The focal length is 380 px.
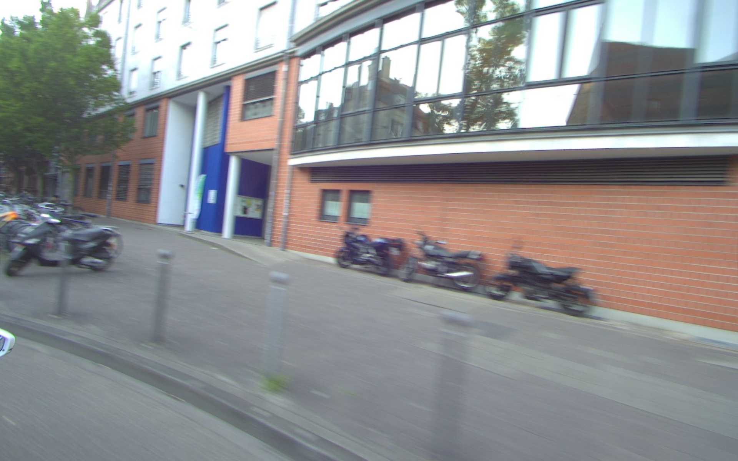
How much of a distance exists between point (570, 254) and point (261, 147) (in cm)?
1171

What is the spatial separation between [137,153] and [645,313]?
26.1 m

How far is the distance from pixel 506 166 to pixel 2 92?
22.1m

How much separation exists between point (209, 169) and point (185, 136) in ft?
15.7

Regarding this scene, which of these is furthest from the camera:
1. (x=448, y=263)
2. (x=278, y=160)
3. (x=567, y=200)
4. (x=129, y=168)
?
(x=129, y=168)

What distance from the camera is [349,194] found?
12124 millimetres

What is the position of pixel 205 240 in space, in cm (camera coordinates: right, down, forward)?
(-628, -2, 1438)

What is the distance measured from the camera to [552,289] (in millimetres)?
7395

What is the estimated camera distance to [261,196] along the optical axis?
63.2 feet

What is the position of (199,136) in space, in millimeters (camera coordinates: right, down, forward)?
(-8582, -5032, 19036)

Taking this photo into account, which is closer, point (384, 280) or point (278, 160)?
point (384, 280)

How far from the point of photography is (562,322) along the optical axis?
657 centimetres

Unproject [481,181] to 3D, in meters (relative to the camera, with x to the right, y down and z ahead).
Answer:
(2.69, -1.38, 9.23)

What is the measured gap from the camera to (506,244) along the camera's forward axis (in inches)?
345

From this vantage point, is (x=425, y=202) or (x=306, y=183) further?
(x=306, y=183)

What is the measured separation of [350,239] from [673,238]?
728cm

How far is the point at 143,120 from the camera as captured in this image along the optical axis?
23140 mm

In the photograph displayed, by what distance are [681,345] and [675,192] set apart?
2.76 meters

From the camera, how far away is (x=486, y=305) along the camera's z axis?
24.3 feet

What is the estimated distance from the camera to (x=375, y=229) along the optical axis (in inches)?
442

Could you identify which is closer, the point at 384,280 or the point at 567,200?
the point at 567,200

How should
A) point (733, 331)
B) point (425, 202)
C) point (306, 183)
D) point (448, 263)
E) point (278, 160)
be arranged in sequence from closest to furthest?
1. point (733, 331)
2. point (448, 263)
3. point (425, 202)
4. point (306, 183)
5. point (278, 160)

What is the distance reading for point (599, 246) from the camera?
7.62m
